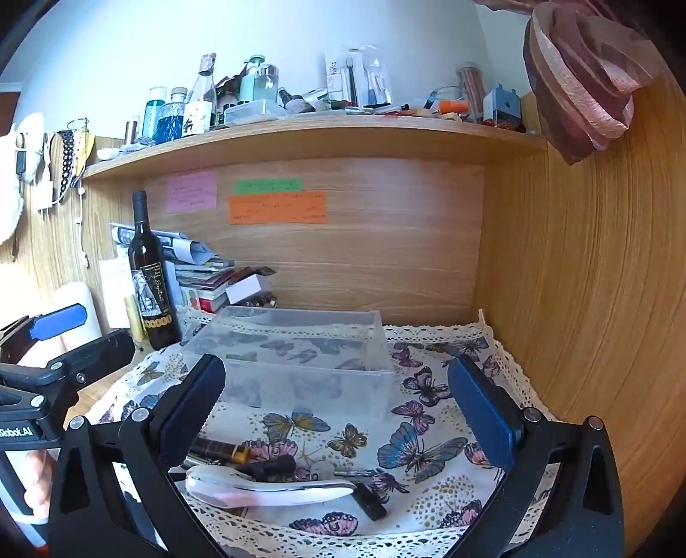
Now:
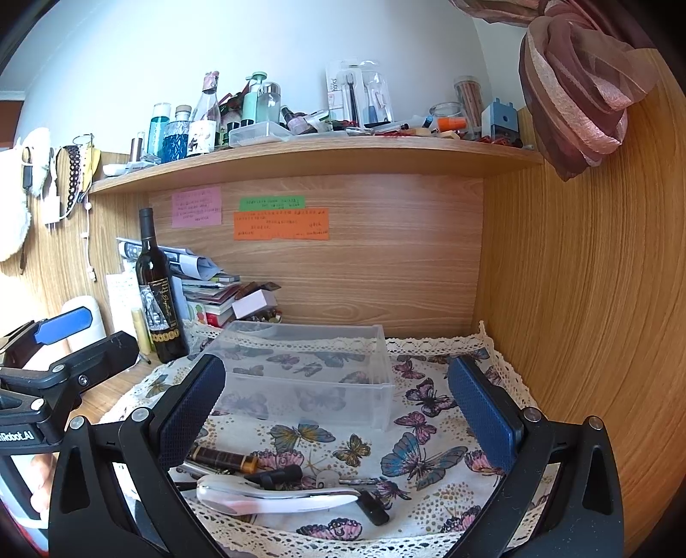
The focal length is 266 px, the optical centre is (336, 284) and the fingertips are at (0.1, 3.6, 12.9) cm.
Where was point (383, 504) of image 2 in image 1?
[379, 498]
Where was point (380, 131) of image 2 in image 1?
[380, 111]
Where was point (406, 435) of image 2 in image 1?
[403, 425]
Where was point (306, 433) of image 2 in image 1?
[300, 422]
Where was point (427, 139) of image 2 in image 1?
[429, 119]
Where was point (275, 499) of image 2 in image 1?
[267, 491]
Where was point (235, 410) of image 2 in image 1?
[228, 397]
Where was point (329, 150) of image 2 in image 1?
[327, 129]
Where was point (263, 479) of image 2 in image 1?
[255, 470]
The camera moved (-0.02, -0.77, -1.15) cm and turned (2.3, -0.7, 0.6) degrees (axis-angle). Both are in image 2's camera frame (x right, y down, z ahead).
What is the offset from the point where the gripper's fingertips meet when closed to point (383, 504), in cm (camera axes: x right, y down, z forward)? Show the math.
Match in image 1: (379, 498)
Lens distortion: too large to triangulate
Depth by eye ≈ 18.2 cm
Right of the camera ≈ 4.4 cm
Down from the camera ≈ 20.6 cm
Offset = (right, down, depth) - fingertips = (4.4, 20.6, 18.2) - (0.1, 3.6, 12.9) = (4.3, 17.0, 5.3) cm
Is that point where the fingertips would close? no
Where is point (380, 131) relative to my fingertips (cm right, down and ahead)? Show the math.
Match in image 1: (380, 111)
Lens distortion: too large to triangulate
Depth by eye ≈ 27.7 cm
Right of the camera ≈ 5.2 cm
Down from the camera ≈ -18.3 cm
Offset = (right, down, depth) - fingertips = (5.2, -18.3, 27.7) - (0.1, 3.6, 12.9) = (5.1, -21.9, 14.8) cm
Is that point where the fingertips would close? no
